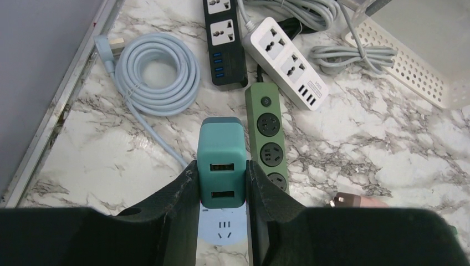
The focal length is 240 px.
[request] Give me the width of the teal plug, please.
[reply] 2.6 cm
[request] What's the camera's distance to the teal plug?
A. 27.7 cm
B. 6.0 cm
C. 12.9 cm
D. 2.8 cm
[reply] C
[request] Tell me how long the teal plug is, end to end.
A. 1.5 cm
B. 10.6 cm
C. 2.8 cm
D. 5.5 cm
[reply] D
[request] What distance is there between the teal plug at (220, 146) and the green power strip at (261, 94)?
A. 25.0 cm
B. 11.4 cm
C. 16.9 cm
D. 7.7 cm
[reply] A
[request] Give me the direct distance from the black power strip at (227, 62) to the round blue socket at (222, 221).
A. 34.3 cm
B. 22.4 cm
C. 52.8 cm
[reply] B
